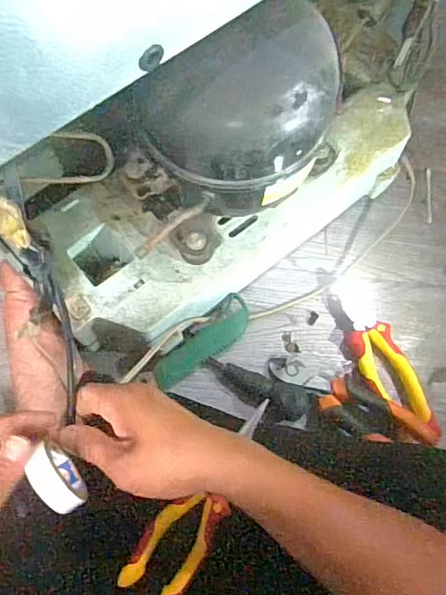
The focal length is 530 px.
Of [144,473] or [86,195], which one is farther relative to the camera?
[86,195]

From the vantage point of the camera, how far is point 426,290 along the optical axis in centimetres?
62.2

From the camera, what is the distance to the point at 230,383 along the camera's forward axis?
564 mm

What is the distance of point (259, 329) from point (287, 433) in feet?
0.387

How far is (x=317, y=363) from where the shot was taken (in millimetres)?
574

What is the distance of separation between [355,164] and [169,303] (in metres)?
0.251

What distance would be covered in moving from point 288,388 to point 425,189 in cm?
30.3

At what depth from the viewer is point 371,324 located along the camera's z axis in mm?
584

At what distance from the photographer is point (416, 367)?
0.590 meters

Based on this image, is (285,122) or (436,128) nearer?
(285,122)

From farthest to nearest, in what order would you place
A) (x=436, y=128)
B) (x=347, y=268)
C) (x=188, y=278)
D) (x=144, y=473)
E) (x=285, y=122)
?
(x=436, y=128) > (x=347, y=268) > (x=188, y=278) > (x=285, y=122) > (x=144, y=473)

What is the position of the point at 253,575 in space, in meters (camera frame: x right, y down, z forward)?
(0.025, 0.229, 0.416)

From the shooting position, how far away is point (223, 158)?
0.423 m

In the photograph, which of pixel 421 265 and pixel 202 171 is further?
pixel 421 265

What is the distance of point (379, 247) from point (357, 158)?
0.377ft

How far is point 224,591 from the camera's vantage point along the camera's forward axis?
41.9 cm

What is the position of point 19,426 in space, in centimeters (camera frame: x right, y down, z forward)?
(-13.8, 8.8, 34.6)

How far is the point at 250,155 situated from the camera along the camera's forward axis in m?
0.414

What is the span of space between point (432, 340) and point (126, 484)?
401mm

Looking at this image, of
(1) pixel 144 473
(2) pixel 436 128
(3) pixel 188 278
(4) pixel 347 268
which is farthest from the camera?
(2) pixel 436 128

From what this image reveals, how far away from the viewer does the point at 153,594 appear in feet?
1.391

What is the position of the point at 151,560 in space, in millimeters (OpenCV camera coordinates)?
(-61, 226, 432)

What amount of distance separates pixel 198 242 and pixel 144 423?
8.85 inches
